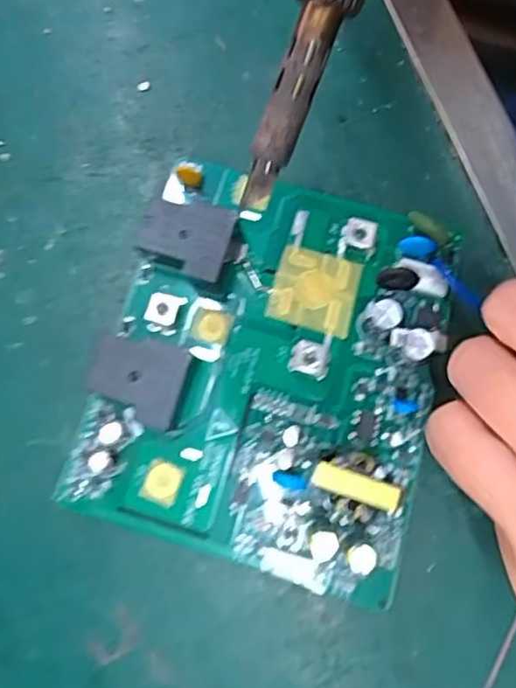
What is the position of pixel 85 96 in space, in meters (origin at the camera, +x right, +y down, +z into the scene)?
(-0.071, -0.102, 0.247)

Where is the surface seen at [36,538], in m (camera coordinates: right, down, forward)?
(-0.073, 0.061, 0.230)

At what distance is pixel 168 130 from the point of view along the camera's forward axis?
245 mm

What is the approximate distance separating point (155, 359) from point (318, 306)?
62 millimetres

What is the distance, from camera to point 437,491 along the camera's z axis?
0.753ft

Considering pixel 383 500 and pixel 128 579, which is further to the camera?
pixel 128 579

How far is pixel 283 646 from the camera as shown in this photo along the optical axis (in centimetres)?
22.4

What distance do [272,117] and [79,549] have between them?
15.4 centimetres

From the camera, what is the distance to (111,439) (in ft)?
0.711

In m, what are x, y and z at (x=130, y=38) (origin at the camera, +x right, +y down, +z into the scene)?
(-0.054, -0.129, 0.248)

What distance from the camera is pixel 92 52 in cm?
25.0

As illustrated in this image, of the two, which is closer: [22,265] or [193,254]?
[193,254]

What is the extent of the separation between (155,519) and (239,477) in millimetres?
30

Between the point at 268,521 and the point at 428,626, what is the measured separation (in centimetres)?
6.0

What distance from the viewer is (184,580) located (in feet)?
0.741

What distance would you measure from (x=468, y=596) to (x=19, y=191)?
214 millimetres

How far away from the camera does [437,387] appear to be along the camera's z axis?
0.228 metres

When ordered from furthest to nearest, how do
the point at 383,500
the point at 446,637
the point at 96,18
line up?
the point at 96,18 → the point at 446,637 → the point at 383,500

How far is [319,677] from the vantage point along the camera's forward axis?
223 mm

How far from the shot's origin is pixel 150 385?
211 mm

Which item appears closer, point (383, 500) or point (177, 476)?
point (383, 500)

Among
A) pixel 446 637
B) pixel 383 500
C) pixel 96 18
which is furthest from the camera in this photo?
pixel 96 18

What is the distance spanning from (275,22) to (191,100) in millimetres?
51
